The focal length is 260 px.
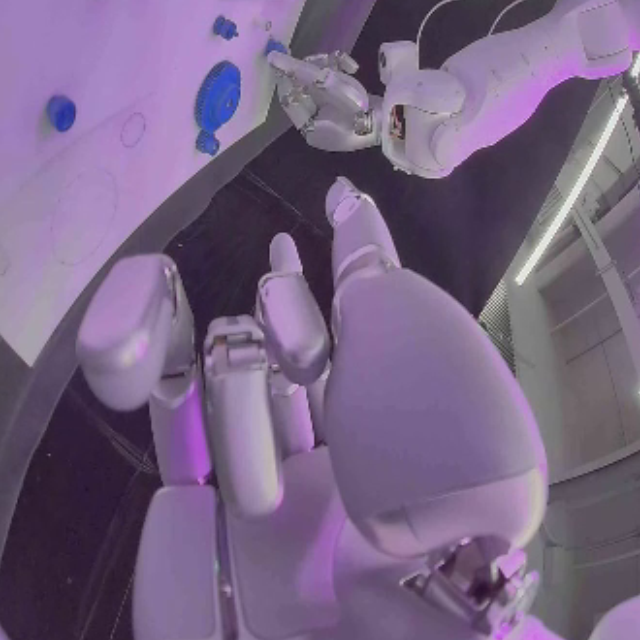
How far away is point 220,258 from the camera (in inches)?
31.43

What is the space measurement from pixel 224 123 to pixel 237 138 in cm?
10.3

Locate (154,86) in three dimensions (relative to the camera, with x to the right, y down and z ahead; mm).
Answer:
(-130, -132, 143)

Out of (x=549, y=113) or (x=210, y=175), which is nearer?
(x=210, y=175)

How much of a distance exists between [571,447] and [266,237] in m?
2.76

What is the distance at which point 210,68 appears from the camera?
188 mm

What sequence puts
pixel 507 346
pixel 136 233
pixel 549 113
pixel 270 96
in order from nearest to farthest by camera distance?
pixel 136 233
pixel 270 96
pixel 549 113
pixel 507 346

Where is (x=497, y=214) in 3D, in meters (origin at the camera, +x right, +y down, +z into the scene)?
(0.808, -0.381, 0.971)

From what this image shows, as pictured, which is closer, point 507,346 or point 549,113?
point 549,113

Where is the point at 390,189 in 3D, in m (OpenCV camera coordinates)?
(0.276, -0.418, 0.956)

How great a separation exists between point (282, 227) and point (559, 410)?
250.4cm

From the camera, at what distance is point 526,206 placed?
93.4 centimetres

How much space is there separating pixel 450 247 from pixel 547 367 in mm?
1647

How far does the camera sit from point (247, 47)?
214mm

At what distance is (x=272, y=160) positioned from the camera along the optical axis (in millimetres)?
876

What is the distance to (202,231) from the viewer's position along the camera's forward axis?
77.8cm

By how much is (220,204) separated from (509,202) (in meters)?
1.22

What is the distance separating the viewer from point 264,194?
2.956 ft

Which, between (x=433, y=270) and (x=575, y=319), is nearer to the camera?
(x=433, y=270)

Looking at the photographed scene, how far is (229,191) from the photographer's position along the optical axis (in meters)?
0.84

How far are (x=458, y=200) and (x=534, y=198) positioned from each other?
430 millimetres

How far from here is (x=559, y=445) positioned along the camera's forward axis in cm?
149.6

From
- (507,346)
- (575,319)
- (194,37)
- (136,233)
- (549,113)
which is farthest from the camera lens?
(575,319)
